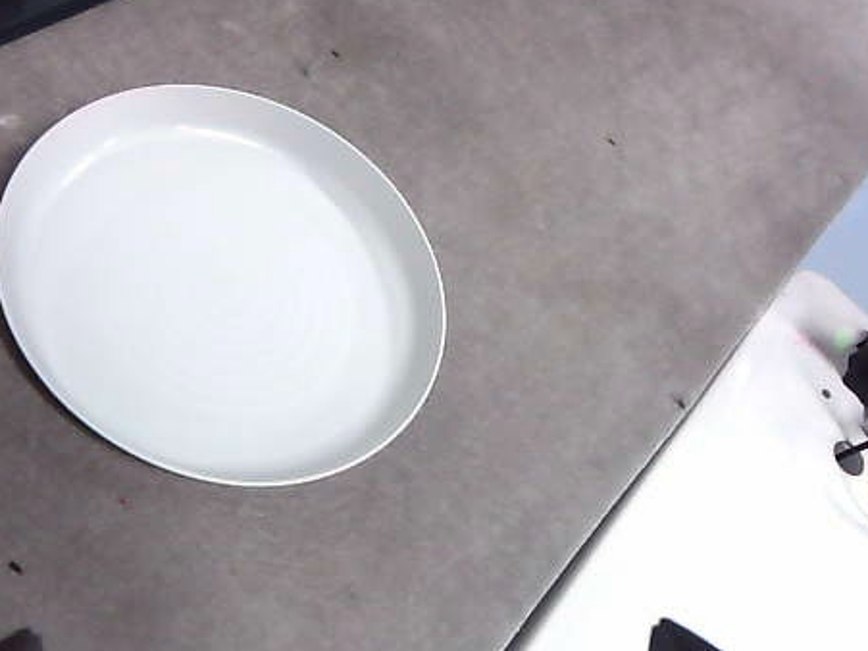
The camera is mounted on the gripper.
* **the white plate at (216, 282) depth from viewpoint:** 36.9 cm.
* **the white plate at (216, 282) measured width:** 18.8 cm.
